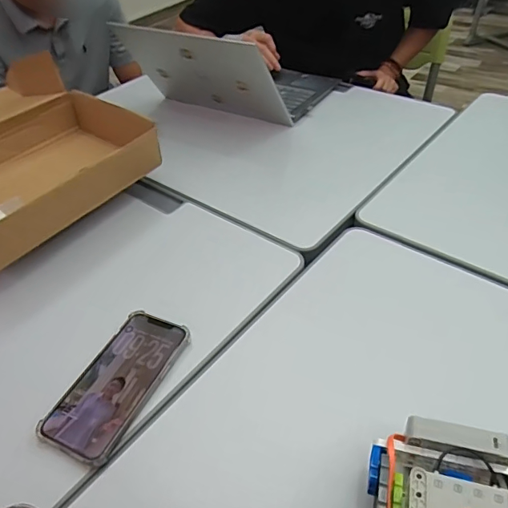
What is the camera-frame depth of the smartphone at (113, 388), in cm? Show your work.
Opposite edges: (158, 318), (64, 453)
Physical span parallel to the image plane ≈ 17.1 cm
Apparent span = √((158 - 64)² + (453 - 318)²) = 165 px
Focal length ≈ 460 px
Distance from the camera = focal length × physical span / apparent span = 460 × 17.1 / 165 = 47.7 cm
